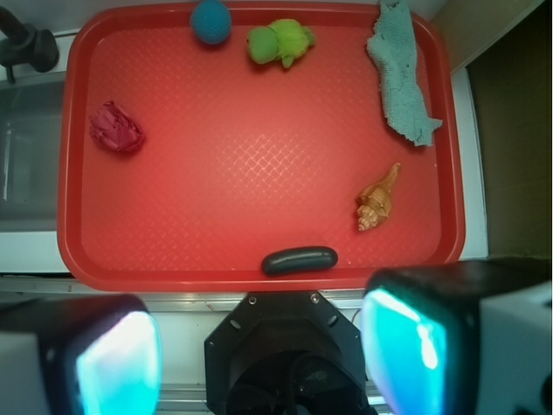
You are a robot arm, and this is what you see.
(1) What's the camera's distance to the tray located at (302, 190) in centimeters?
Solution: Around 28.8 centimetres.
